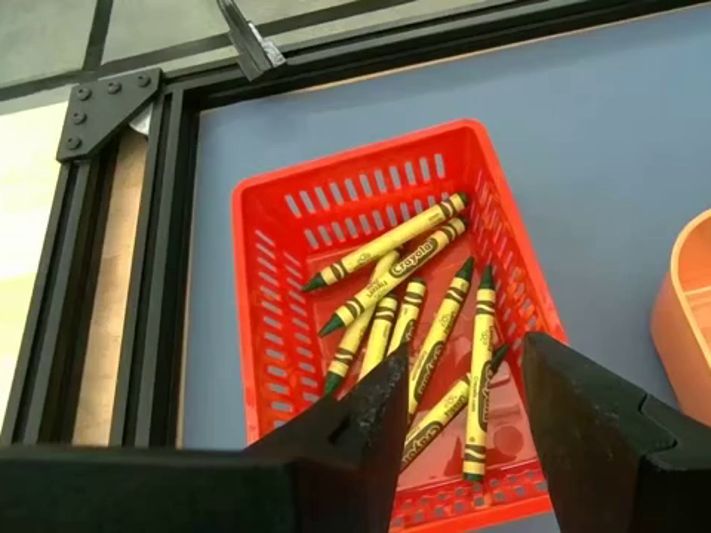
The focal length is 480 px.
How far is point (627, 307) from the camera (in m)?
0.226
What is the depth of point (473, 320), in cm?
22.9
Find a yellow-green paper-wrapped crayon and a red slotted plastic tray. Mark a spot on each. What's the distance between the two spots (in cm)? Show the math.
Yellow-green paper-wrapped crayon: pixel (451, 230), depth ≈ 23.9 cm
Red slotted plastic tray: pixel (311, 208), depth ≈ 24.4 cm
Difference across the image ≈ 7.1 cm
Depth difference = 24.4 - 23.9 = 0.5 cm
Total distance = √(difference across the image² + depth difference²) = √(7.1² + 0.5²) = 7.1 cm
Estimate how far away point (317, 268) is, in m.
0.250
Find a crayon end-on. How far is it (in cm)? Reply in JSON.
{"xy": [314, 283], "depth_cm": 23.8}
